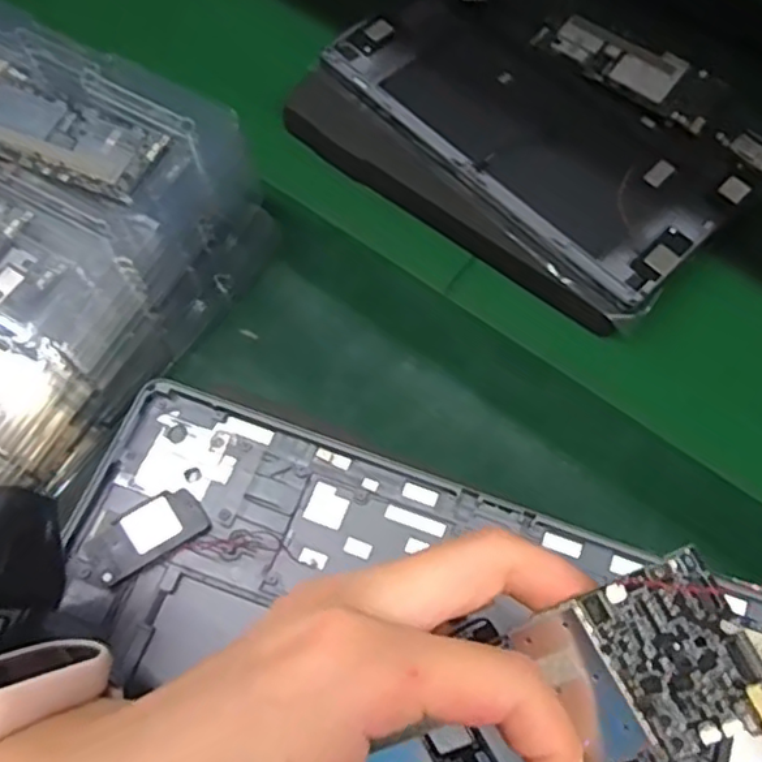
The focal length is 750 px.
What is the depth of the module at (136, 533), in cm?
26.0
